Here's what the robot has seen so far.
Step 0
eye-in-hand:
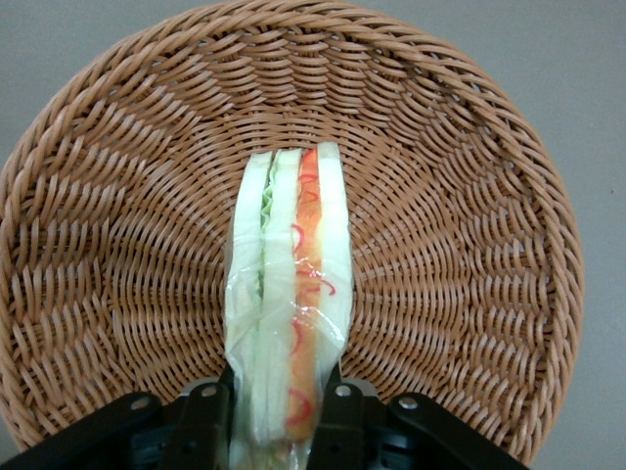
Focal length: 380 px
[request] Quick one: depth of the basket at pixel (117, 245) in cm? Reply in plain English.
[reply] The camera is 21.7 cm from the basket at pixel (117, 245).
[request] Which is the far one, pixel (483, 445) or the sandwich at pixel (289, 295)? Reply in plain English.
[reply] The sandwich at pixel (289, 295).
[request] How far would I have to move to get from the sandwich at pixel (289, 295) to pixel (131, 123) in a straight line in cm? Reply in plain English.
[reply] roughly 12.9 cm
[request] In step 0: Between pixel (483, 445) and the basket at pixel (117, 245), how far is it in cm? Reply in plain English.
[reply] Somewhere around 20.5 cm.
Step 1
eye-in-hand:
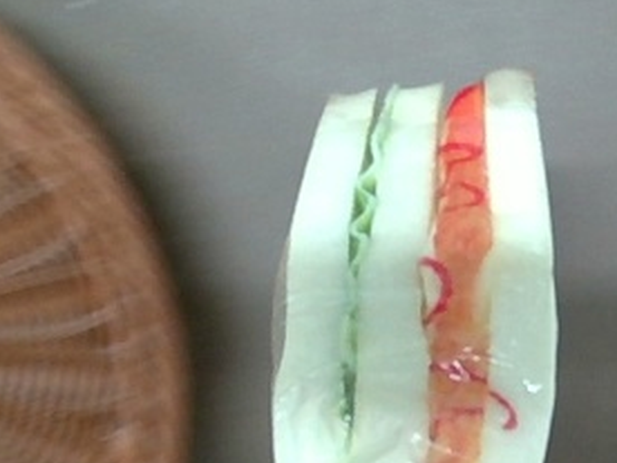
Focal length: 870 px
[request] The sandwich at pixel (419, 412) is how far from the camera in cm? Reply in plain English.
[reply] The camera is 13.5 cm from the sandwich at pixel (419, 412).
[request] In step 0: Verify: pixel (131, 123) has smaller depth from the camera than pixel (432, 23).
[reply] Yes.
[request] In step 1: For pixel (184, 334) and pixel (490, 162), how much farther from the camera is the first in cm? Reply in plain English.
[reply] The gap is 17.7 cm.
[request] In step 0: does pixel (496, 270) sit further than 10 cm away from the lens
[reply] Yes.
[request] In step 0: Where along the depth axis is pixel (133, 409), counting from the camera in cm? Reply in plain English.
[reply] Close to 10.6 cm.
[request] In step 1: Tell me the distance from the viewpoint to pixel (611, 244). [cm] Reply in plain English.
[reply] I'd say 30.8 cm.
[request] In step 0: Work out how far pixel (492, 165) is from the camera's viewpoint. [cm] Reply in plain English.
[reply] It's about 19.6 cm away.
